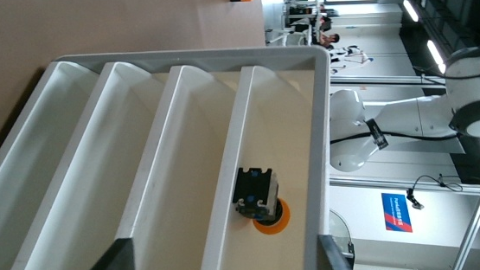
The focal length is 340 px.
What is the projected distance from the fingertips to the button at (259, 199) along the approach direction, in centimeters?
10cm
Does the button at (259, 199) lie on the left-hand or right-hand side of the gripper?
right
